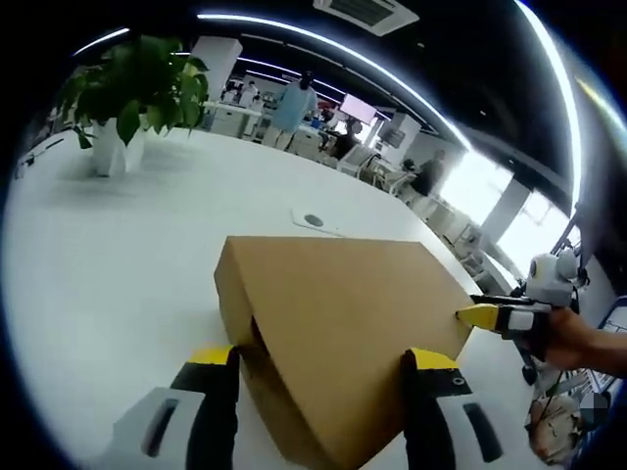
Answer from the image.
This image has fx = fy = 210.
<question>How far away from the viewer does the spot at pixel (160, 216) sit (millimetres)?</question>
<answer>The depth is 229 millimetres.</answer>
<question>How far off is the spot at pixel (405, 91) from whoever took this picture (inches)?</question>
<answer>Depth: 115.9 inches.</answer>
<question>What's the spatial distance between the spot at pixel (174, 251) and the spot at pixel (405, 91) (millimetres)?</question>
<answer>About 4640 millimetres.</answer>
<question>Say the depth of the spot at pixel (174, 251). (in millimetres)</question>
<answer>I'd estimate 204 millimetres.</answer>
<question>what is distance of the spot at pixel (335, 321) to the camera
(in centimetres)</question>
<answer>The spot at pixel (335, 321) sits about 10.8 centimetres away.</answer>
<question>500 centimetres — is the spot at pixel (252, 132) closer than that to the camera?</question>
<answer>Yes.</answer>
